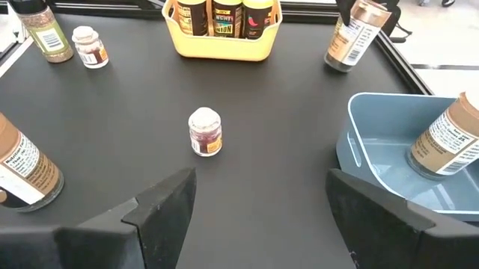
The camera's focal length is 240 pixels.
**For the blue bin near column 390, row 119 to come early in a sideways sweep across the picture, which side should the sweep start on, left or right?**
right

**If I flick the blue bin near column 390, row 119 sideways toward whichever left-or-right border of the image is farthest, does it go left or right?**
left

